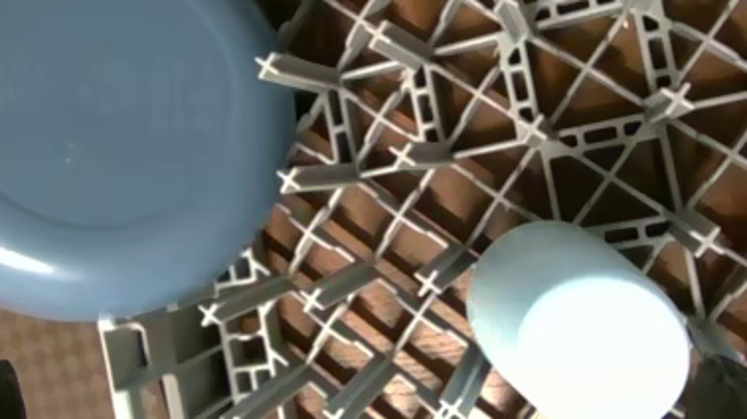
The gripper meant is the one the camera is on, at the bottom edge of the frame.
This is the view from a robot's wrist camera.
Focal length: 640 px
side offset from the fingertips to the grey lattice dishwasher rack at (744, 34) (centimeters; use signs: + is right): +17.6
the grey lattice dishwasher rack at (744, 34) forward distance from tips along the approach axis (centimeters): 22.7
